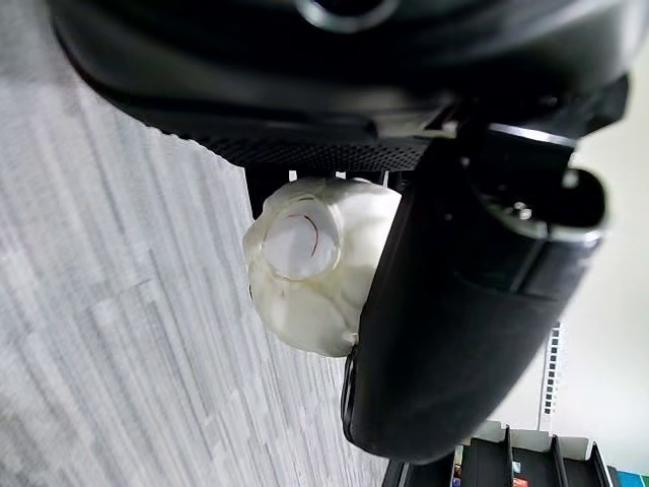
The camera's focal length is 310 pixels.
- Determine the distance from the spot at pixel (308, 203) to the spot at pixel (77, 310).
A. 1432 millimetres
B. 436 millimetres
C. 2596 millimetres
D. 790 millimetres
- D
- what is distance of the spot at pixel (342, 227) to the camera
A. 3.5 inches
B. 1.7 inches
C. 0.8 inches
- A
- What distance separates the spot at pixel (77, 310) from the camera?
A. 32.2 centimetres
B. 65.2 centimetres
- B
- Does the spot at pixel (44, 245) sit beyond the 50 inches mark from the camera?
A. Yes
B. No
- B
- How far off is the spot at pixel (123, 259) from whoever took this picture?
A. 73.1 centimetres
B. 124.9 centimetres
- A
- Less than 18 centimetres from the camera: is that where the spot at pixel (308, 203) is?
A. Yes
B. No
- A
